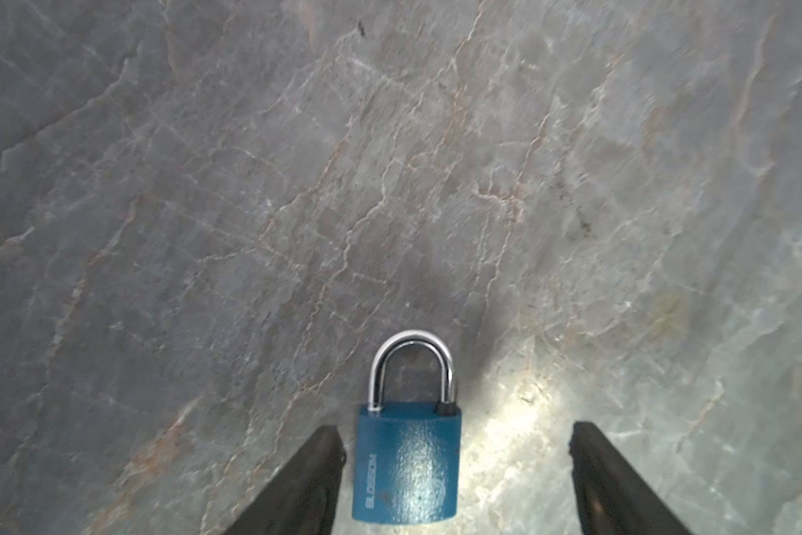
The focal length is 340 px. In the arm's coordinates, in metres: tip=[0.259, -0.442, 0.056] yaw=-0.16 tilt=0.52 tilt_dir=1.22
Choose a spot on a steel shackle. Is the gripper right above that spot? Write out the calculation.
Steel shackle: at (409, 338)
Where the gripper would land: (438, 405)
Gap right in the picture ≈ -0.010 m
Gap up in the picture ≈ 0.023 m
Picture right, in the arm's axes = (cos(yaw), sin(yaw)) = (cos(-0.16), sin(-0.16)) = (0.987, -0.159)
Picture up, in the arm's axes = (-sin(yaw), cos(yaw)) = (0.159, 0.987)
Move = gap right × picture right + gap up × picture up = -0.010 × (0.987, -0.159) + 0.023 × (0.159, 0.987) = (-0.006, 0.024) m
New position = tip + move = (0.259, -0.442) + (-0.006, 0.024) = (0.253, -0.418) m
Distance to move = √((-0.006)² + 0.024²) = 0.025 m
Lined up (within 0.02 m)? 0.025 ≥ 0.02, so no
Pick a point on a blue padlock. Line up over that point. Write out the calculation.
Blue padlock: at (409, 435)
Where the gripper would land: (438, 405)
Gap right in the picture ≈ -0.010 m
Gap up in the picture ≈ -0.008 m
Picture right, in the arm's axes = (cos(yaw), sin(yaw)) = (cos(-0.16), sin(-0.16)) = (0.987, -0.159)
Picture up, in the arm's axes = (-sin(yaw), cos(yaw)) = (0.159, 0.987)
Move = gap right × picture right + gap up × picture up = -0.010 × (0.987, -0.159) + (-0.008) × (0.159, 0.987) = (-0.011, -0.006) m
New position = tip + move = (0.259, -0.442) + (-0.011, -0.006) = (0.248, -0.448) m
Distance to move = √((-0.011)² + (-0.006)²) = 0.013 m
Lined up to begin with (within 0.02 m)? 0.013 < 0.02, so yes
